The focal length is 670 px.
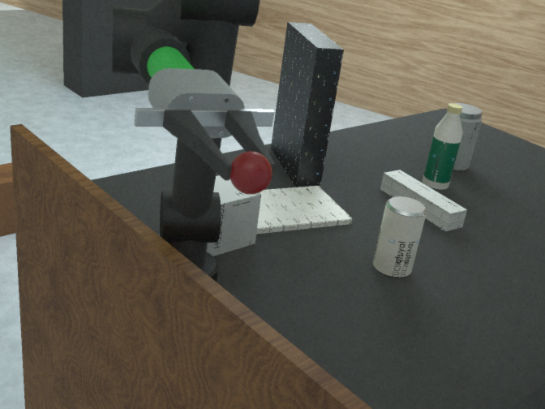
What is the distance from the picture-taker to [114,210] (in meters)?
0.93

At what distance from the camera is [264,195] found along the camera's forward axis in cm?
129.7

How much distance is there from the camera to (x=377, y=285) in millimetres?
1080

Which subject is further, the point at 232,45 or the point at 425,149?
the point at 425,149

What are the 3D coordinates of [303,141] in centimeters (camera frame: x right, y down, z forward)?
(6.2, -12.4, 132.6)

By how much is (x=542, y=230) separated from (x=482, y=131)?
573mm

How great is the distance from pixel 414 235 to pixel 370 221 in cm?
21.2

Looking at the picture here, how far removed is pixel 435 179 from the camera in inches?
56.98

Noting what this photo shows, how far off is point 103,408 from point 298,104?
0.67 meters

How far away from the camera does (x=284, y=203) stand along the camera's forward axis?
1.28 metres

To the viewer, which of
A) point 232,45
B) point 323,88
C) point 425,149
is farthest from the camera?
point 425,149

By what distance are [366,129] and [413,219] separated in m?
0.73

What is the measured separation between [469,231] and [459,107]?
27.4 cm

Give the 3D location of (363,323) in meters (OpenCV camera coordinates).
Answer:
(0.134, 0.174, 0.982)

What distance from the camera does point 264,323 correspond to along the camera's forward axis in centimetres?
74.5

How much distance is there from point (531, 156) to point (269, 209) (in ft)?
2.75

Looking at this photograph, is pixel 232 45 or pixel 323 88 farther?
pixel 323 88

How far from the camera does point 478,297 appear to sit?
108.3cm

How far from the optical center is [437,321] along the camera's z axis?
1.01m

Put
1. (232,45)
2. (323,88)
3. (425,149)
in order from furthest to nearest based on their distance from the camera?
(425,149) → (323,88) → (232,45)

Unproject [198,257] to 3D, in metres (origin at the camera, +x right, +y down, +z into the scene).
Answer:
(-0.108, 0.077, 0.980)

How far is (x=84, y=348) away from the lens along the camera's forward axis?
1.11m
